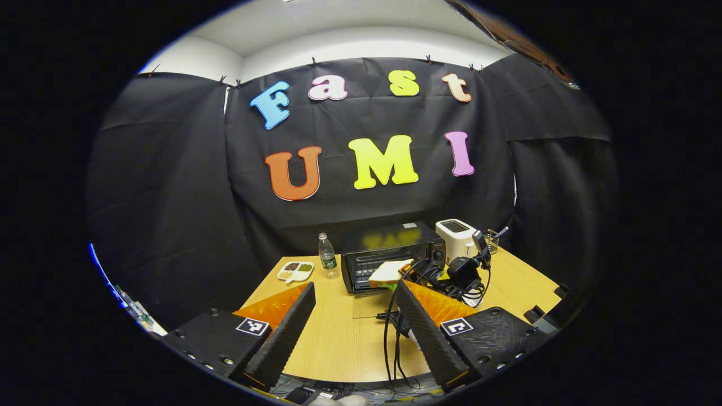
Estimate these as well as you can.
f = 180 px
I'd like the distance from the camera to point (x=474, y=227). Answer in centimeters.

It's 91.6 centimeters away.

I'd like the distance from the camera to point (x=420, y=248). Answer in centimeters.

It's 50.2 centimeters away.

I'd like the distance from the camera to point (x=346, y=252). Answer in centimeters.

It's 50.9 centimeters away.

I'd like the distance from the camera to point (x=290, y=99). Answer in centimeters.

It's 75.5 centimeters away.

I'd like the distance from the camera to point (x=430, y=334). Answer in centimeters.

It's 6.7 centimeters away.

I'd like the distance from the camera to point (x=386, y=194). Answer in centimeters.

It's 88.2 centimeters away.

Estimate the camera's range to point (x=303, y=179). Answer in centimeters.

That's 85.6 centimeters.

Point (x=346, y=252) and point (x=303, y=179): distance (centimeters)?

About 52.5 centimeters.

